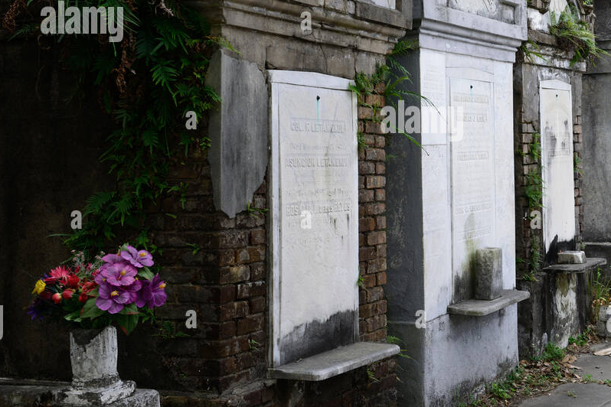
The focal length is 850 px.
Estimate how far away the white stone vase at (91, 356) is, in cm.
351.4
